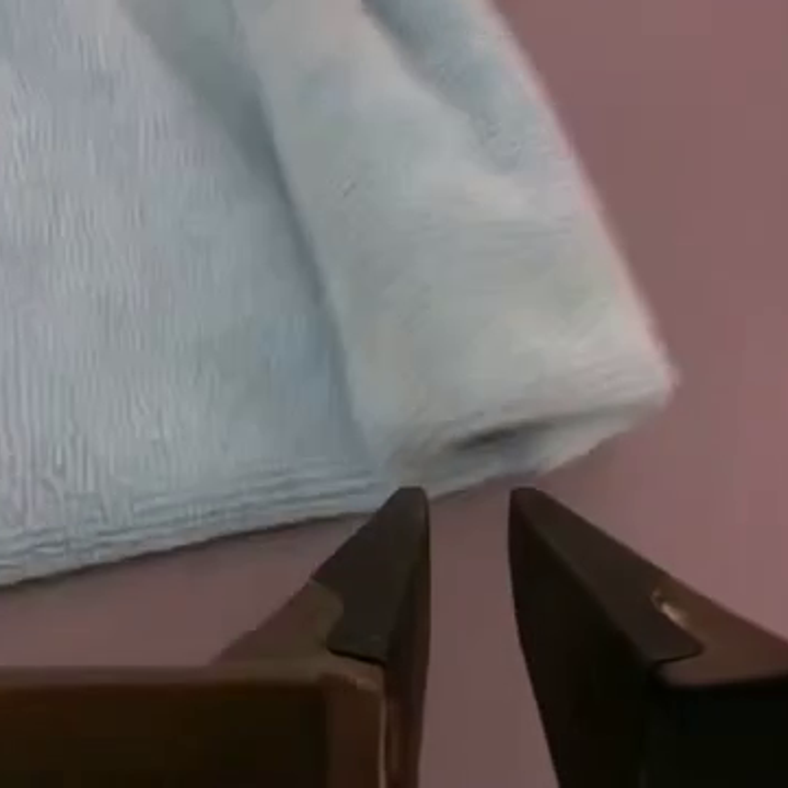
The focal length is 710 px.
### What is the distance between the camera and the towel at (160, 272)?
approximately 14.4 cm

### lateral/vertical alignment correction for the towel
6.0 cm to the left; 3.1 cm up

